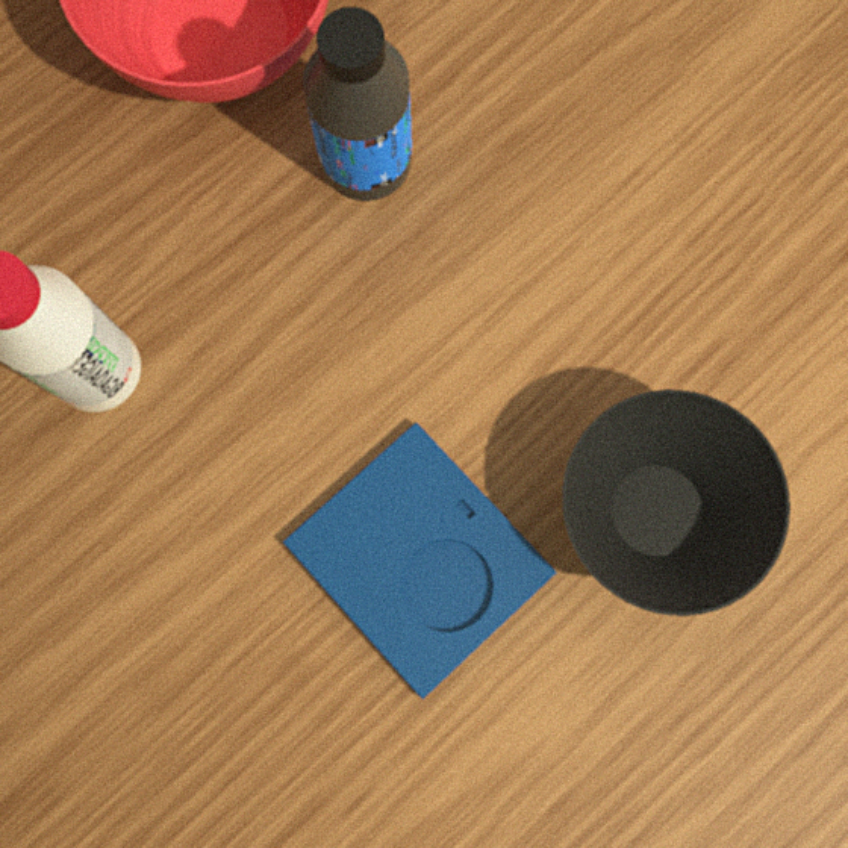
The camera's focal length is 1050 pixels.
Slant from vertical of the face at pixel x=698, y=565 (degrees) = 36°
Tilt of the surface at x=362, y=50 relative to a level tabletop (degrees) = 0°
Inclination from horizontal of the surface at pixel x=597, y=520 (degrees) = 54°
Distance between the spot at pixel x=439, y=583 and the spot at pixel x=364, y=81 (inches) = 9.6 inches
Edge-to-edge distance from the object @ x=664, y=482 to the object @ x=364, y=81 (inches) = 6.6 inches
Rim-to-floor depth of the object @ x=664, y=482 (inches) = 1.6 inches
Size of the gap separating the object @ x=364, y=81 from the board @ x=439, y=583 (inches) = 5.0 inches
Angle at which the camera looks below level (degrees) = 79°
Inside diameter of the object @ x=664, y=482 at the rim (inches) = 4.1 inches
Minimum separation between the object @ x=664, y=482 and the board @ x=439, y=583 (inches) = 1.1 inches
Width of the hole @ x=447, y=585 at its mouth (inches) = 1.8 inches
